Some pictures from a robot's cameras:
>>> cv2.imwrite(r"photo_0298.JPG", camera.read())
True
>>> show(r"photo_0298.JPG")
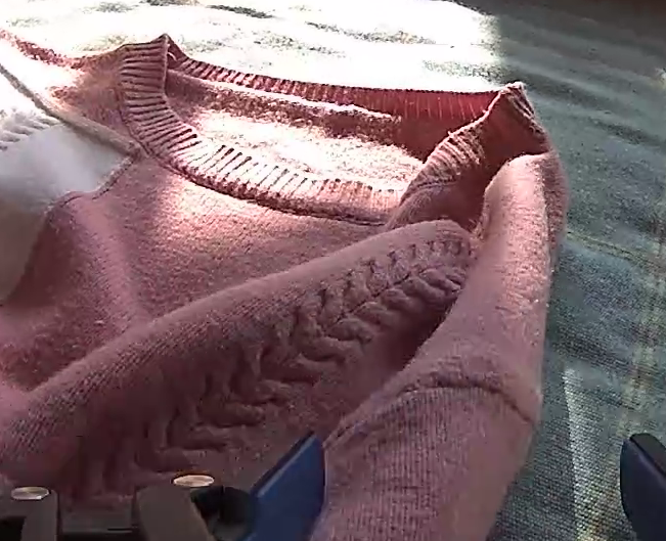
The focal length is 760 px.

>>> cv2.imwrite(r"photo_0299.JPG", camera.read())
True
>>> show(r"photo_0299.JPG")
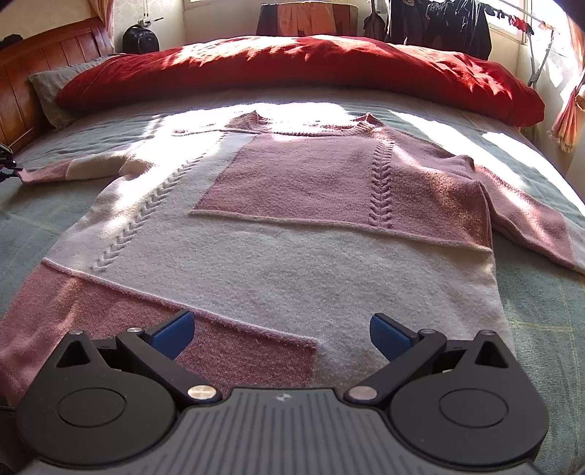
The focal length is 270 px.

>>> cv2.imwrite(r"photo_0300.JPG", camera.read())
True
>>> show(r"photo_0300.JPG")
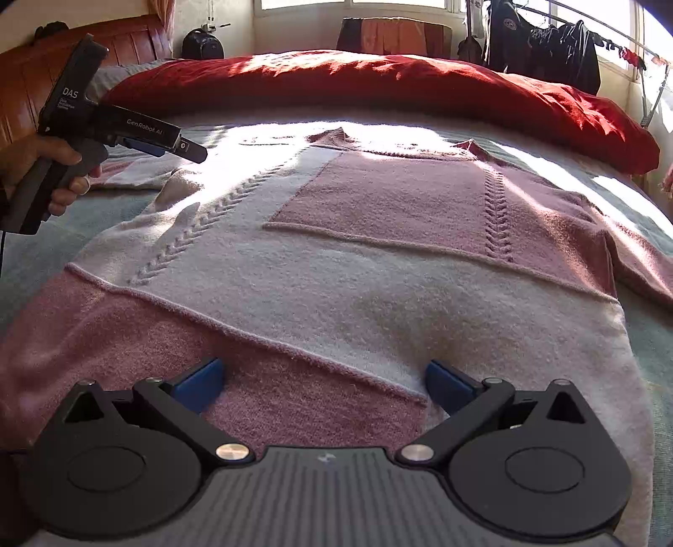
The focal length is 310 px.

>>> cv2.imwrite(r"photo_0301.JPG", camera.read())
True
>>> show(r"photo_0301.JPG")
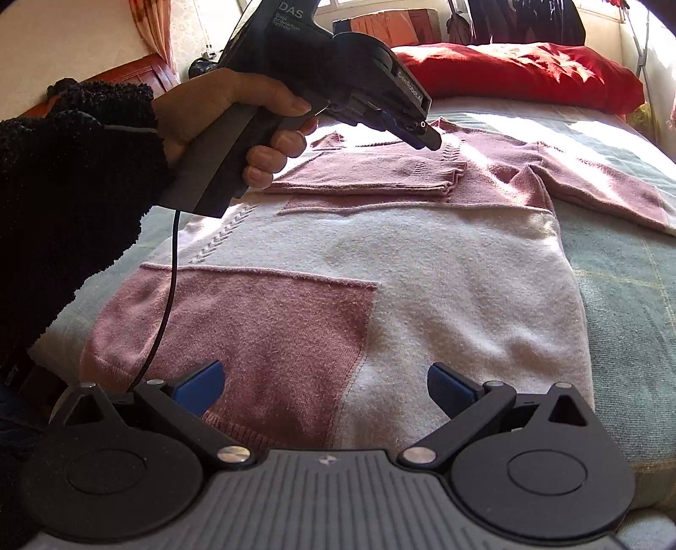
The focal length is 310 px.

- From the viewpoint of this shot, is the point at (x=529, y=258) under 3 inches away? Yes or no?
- no
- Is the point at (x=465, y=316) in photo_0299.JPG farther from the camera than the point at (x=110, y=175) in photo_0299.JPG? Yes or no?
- no
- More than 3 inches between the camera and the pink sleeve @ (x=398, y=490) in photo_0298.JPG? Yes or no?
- yes
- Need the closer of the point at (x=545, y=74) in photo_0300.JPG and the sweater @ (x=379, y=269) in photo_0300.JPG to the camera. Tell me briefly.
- The sweater @ (x=379, y=269) in photo_0300.JPG, by the look of it.
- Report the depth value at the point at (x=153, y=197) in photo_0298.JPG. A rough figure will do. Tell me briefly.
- About 13 inches from the camera.
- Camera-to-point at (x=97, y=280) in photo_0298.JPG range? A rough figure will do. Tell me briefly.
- Depth: 11 inches.
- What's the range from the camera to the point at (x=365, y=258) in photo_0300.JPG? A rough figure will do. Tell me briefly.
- Its depth is about 8 inches.
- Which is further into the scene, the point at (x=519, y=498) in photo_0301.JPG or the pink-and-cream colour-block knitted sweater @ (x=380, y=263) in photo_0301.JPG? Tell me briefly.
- the pink-and-cream colour-block knitted sweater @ (x=380, y=263) in photo_0301.JPG
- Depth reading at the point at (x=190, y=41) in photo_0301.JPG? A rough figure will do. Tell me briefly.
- 60 inches, roughly.
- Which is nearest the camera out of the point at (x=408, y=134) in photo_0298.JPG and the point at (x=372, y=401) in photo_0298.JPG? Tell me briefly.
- It's the point at (x=372, y=401) in photo_0298.JPG.
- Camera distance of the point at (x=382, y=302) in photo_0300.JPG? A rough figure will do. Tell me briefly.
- Close to 7 inches.
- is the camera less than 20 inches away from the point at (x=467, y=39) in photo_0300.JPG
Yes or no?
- no
